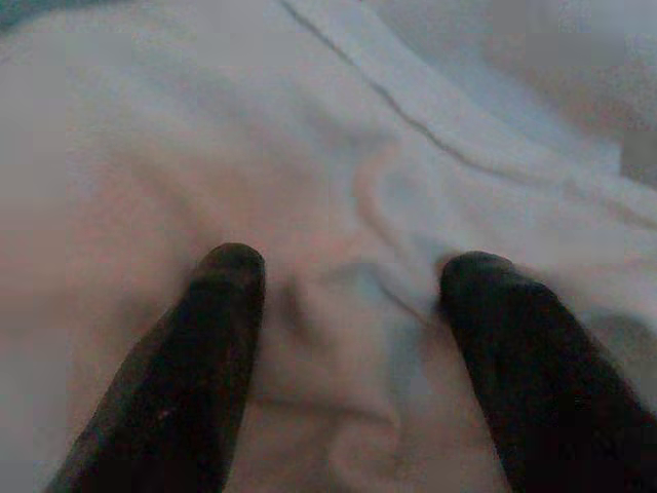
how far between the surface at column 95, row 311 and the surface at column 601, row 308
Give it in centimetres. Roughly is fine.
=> 11 cm
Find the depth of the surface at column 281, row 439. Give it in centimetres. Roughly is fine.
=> 8 cm
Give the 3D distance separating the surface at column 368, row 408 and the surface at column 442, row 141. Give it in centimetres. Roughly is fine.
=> 6 cm
